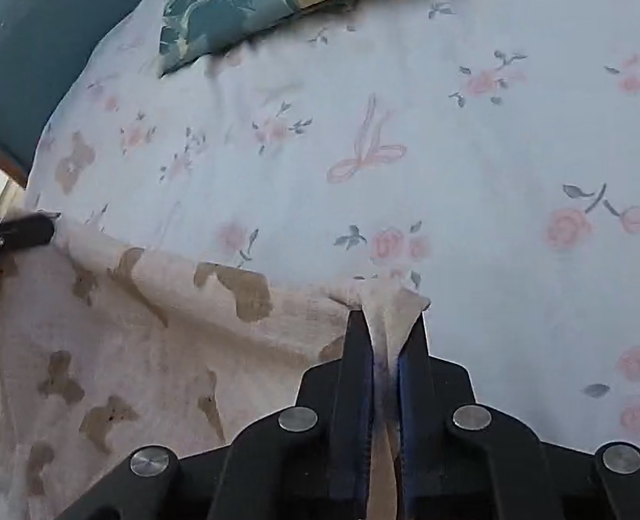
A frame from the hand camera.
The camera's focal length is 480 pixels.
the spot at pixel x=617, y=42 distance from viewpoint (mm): 192
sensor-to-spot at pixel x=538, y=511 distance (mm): 54
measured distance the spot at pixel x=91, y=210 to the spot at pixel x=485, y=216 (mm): 359
